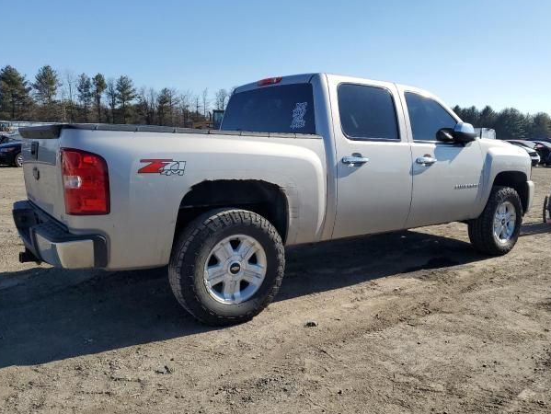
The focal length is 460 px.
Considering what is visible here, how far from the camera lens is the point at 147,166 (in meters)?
3.06

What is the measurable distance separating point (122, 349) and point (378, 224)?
257 centimetres

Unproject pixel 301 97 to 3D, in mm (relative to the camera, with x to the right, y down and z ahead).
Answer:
(243, -1032, 4322)

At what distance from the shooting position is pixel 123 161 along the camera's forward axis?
2988 millimetres

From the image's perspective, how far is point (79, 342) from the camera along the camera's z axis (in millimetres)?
3284

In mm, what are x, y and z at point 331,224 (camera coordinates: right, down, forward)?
(504, 161, 4112)

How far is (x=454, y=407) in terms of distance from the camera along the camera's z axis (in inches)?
101

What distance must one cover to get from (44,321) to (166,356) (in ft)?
3.96

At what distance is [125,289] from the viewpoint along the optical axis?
434 centimetres

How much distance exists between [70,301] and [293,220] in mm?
2087

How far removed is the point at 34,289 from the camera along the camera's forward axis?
431 cm

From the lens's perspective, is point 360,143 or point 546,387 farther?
point 360,143

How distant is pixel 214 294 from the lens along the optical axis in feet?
11.5

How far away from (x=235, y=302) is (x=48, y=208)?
160 centimetres

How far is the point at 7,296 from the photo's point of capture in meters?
4.13

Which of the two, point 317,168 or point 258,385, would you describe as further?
point 317,168

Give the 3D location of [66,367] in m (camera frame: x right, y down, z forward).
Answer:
(-1.33, 1.02, 2.94)

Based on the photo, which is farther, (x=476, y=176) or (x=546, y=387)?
(x=476, y=176)

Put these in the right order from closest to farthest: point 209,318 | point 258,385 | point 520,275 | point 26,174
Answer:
1. point 258,385
2. point 209,318
3. point 26,174
4. point 520,275

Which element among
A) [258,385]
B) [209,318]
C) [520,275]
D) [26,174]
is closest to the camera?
[258,385]

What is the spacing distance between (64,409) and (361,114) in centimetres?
339

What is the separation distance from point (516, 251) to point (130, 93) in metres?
60.7

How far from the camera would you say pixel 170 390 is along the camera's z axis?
2.70 m
